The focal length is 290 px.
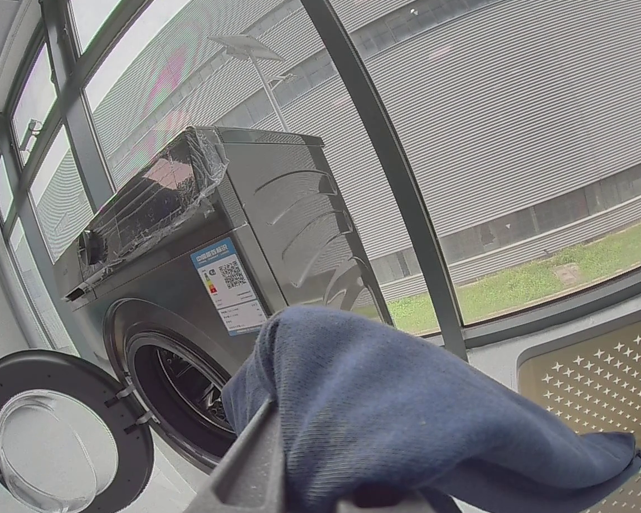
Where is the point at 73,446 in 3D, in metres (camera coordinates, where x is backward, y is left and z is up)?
(-0.406, 0.499, -0.402)

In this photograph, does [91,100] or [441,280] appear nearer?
[441,280]

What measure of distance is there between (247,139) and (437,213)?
2.535 ft

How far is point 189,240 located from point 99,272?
0.790ft

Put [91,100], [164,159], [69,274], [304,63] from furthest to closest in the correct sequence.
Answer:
[91,100] > [304,63] > [69,274] > [164,159]

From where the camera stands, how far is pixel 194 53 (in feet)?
3.29

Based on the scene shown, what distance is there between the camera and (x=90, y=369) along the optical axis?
1.608ft

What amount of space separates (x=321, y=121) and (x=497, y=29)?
66.8 centimetres

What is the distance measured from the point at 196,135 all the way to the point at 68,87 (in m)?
1.96

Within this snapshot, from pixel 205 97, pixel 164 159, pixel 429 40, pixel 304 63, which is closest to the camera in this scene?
pixel 164 159

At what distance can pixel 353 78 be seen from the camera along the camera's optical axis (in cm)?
75.7

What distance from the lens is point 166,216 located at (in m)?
0.30

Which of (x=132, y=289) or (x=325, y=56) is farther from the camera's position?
(x=325, y=56)

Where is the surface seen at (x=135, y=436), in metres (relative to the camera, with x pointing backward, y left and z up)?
(-0.512, 0.405, -0.411)

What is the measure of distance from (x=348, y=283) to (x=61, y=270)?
61.1cm

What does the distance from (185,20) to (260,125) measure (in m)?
0.66

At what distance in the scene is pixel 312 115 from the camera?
0.94 metres

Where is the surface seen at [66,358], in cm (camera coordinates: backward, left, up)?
(-46.4, 53.5, -22.6)

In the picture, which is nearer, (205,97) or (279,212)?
(279,212)

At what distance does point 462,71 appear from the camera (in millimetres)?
762

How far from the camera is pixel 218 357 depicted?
373 mm

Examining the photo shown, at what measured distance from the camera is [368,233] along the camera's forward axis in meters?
1.03

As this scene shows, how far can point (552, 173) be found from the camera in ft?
2.55
